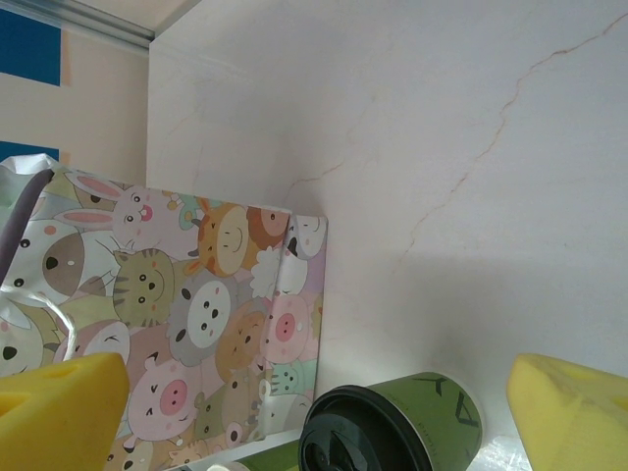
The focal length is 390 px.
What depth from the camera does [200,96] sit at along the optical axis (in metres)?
0.567

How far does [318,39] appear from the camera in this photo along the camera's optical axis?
0.396m

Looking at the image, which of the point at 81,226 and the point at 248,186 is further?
the point at 248,186

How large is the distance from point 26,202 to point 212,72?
1.347 feet

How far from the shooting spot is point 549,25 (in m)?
0.248

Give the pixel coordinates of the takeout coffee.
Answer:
(392, 432)

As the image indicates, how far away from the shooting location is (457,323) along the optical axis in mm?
287

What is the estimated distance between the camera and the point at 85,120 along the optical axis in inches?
26.96

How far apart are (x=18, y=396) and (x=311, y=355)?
329mm

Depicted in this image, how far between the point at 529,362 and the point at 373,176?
27.2cm

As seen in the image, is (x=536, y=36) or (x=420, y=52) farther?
(x=420, y=52)

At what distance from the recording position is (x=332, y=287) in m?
0.378

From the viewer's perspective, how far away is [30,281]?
0.196 m

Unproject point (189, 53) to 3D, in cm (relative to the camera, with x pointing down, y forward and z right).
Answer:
(-28.3, 59.5, -19.0)

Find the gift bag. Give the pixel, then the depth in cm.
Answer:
(196,324), 28.1 cm

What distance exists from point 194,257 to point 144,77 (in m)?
0.637

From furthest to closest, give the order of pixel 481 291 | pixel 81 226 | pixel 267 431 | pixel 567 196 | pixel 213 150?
pixel 213 150 > pixel 267 431 > pixel 481 291 > pixel 567 196 > pixel 81 226

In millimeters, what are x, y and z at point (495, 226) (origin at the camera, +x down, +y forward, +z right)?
(-7, 270, 129)

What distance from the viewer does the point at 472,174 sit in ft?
0.924
